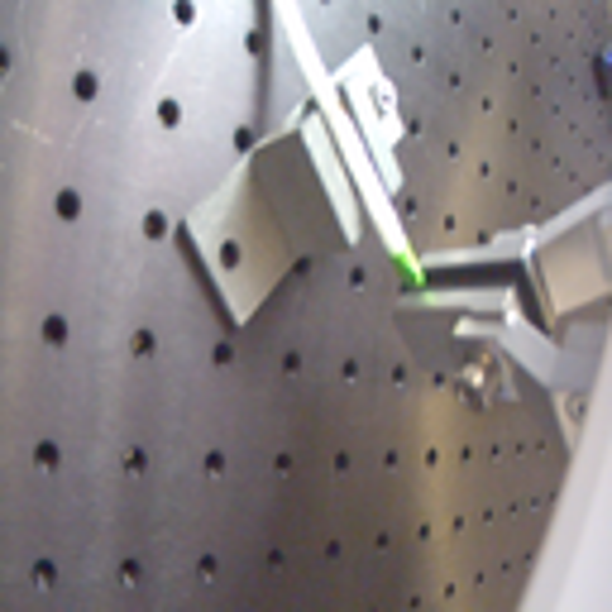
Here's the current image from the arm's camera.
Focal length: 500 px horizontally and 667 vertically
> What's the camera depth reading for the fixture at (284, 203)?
~0.147 metres
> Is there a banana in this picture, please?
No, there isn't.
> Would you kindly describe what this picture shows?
A thin white rod with a bright green tip passes by an L-shaped metal bracket on a metal surface dotted with holes, with another metal fitting to the right.
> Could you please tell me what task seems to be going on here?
Handling a thin rod near metal brackets
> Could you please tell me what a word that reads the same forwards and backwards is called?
A palindrome
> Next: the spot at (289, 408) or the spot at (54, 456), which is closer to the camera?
the spot at (54, 456)
